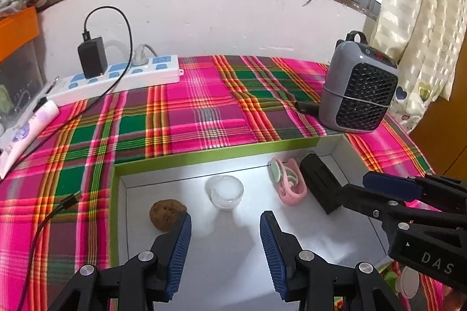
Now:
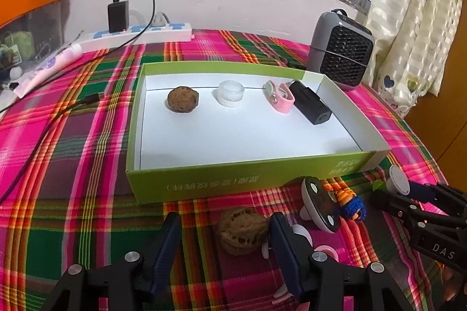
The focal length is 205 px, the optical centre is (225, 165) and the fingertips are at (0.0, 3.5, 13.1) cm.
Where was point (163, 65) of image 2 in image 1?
[140, 162]
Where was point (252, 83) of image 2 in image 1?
[255, 162]
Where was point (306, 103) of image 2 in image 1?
[322, 191]
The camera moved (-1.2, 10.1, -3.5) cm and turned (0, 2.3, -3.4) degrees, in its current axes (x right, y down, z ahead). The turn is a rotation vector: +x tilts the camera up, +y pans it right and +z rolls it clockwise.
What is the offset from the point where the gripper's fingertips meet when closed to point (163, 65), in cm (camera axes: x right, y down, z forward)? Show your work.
Same point in image 1: (140, 162)
Lens distortion: too large to triangulate
Depth ≈ 19.2 cm
Right of the camera ≈ -6.6 cm
Down from the camera ≈ -10.6 cm
Offset = (right, down, depth) - fingertips = (-6.6, -10.6, 19.2) - (0.0, 3.5, 13.1) = (-6.6, -14.1, 6.1) cm
Is that point where the fingertips would close? no
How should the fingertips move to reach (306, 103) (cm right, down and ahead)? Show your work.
Same point in image 1: (322, 191)
Lens distortion: too large to triangulate
Depth ≈ 21.7 cm
Right of the camera ≈ 9.5 cm
Down from the camera ≈ -7.1 cm
Offset = (right, down, depth) - fingertips = (9.5, -7.1, 21.7) - (0.0, 3.5, 13.1) = (9.5, -10.6, 8.6) cm
Is that point where the fingertips would close? no
